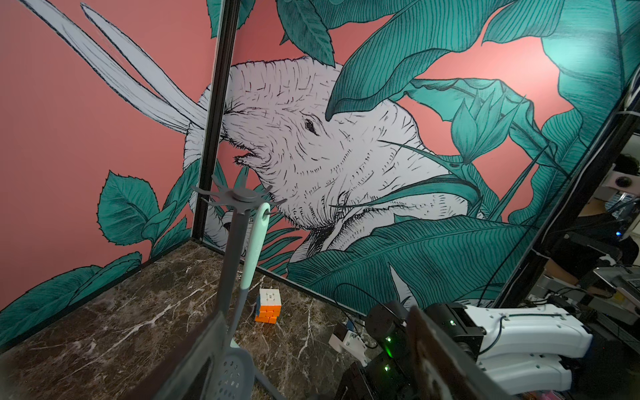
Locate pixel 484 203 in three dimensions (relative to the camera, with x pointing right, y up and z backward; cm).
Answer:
(47.8, -2.5, -62.9)

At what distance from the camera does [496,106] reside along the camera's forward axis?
1.862ft

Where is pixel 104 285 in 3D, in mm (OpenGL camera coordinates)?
(-536, -219, -572)

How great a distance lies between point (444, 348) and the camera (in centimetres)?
7.0

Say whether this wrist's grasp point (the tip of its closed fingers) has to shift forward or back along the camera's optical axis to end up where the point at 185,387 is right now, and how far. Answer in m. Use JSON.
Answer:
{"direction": "back", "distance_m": 0.029}

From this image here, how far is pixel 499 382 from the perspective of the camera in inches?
14.71

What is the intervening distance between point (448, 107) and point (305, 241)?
0.570 m

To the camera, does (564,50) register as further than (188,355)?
Yes

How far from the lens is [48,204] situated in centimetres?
42.2

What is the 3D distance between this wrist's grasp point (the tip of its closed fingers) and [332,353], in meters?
0.580

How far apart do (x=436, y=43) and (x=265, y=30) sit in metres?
0.474

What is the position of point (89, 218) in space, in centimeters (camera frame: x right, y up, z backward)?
(-50.1, -5.1, -49.8)

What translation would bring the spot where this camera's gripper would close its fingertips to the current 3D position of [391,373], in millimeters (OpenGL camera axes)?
(130, -233, -282)

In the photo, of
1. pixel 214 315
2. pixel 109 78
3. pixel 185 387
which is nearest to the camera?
pixel 185 387

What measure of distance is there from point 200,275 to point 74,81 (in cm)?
50.4

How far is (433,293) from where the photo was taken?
723 mm

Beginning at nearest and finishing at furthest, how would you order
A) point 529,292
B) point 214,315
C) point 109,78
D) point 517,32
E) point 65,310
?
point 214,315
point 109,78
point 65,310
point 517,32
point 529,292

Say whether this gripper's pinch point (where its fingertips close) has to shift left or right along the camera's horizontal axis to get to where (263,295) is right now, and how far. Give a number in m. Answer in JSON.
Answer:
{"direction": "left", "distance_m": 0.136}

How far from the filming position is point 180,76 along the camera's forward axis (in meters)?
0.602

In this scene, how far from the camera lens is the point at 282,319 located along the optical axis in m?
0.616

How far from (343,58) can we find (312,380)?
0.757m

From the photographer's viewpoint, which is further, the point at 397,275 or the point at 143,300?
the point at 397,275

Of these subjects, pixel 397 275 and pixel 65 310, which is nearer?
pixel 65 310

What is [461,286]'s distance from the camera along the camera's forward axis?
69.7 centimetres

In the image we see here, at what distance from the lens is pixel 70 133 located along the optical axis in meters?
0.423

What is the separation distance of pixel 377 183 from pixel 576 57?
1.697 ft

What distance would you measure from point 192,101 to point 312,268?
0.633 meters
